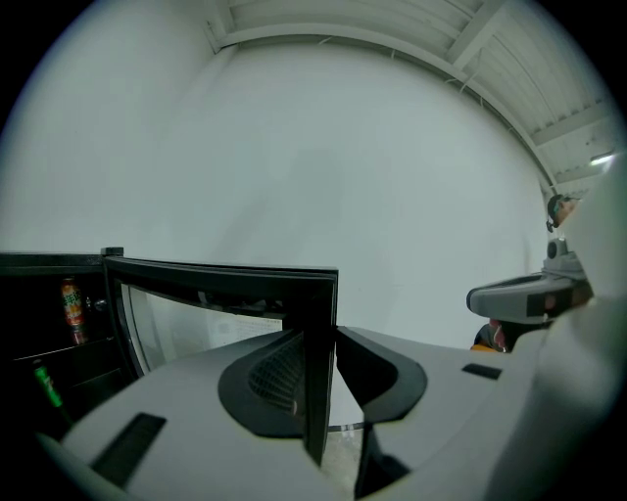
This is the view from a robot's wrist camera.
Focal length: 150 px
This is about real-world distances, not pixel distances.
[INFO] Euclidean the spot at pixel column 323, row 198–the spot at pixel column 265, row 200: 21.4 centimeters
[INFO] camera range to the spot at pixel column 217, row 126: 50.5 centimeters
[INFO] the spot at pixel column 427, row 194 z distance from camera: 51.5 centimeters
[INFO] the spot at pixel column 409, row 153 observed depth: 51.4 centimeters
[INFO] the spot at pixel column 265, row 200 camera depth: 51.8 centimeters
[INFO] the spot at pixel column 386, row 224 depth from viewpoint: 52.4 centimeters
